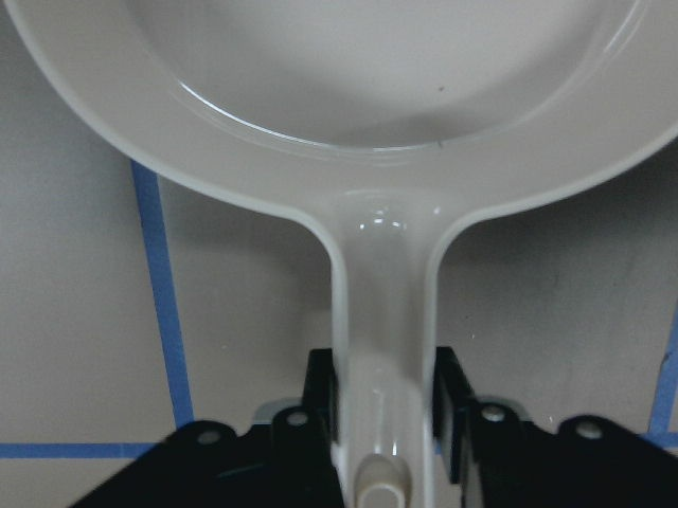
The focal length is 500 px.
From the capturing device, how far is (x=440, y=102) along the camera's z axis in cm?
19.0

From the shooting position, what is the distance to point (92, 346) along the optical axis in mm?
235

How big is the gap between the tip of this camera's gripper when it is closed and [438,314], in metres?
0.077

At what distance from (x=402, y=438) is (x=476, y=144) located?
11.1 cm

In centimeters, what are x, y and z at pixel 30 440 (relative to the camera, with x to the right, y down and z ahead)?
(-16.3, 9.7, 25.3)

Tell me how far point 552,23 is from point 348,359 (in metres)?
0.141

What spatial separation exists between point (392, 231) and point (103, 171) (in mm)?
129

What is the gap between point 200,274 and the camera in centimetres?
22.2

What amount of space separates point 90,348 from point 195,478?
0.170 meters

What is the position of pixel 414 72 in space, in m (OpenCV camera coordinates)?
(0.025, -0.068, 0.187)

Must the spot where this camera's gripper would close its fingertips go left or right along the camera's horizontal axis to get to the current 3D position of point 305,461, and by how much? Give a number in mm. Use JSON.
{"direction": "left", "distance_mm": 19}

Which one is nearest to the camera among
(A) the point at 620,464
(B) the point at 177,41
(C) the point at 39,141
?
(A) the point at 620,464

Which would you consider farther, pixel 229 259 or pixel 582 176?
pixel 229 259

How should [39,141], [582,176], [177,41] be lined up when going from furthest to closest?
[39,141] → [177,41] → [582,176]

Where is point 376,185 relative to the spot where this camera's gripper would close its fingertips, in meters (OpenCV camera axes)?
(-0.002, -0.061, 0.007)

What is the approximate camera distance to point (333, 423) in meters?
0.139

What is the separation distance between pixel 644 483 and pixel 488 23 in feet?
0.513

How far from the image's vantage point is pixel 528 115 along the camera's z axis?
18.9 centimetres

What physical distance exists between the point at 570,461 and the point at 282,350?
15.6cm

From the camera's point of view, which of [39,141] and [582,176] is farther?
[39,141]

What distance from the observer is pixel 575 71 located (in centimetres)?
18.5

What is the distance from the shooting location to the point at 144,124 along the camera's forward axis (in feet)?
0.505

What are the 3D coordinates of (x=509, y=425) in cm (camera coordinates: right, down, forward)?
(3.4, 3.7, 10.5)

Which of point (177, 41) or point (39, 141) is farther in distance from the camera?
point (39, 141)

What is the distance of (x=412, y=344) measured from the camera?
15.3 cm

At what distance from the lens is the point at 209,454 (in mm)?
98

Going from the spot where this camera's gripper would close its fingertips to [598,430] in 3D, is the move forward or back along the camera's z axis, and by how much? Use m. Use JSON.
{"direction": "back", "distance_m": 0.057}
